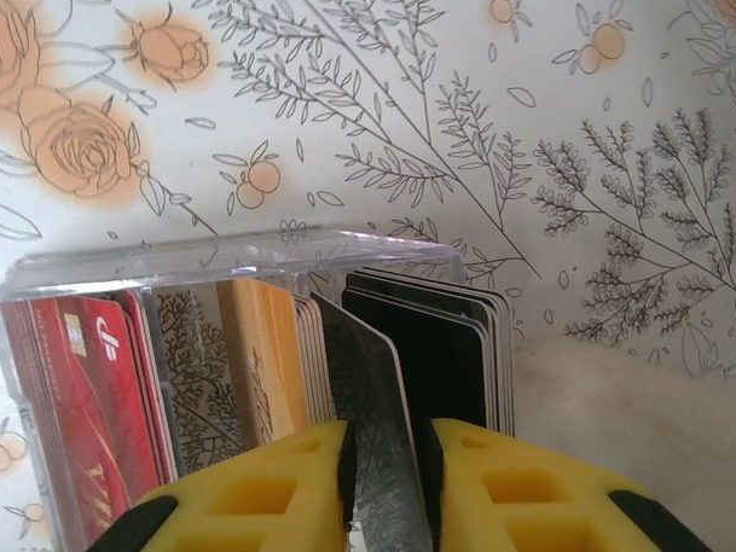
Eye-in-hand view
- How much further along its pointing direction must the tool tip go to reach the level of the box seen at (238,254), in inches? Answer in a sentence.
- Looking down the gripper's axis, the fingertips are behind the box seen at (238,254) by 2.1 inches.
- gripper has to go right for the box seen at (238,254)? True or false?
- False
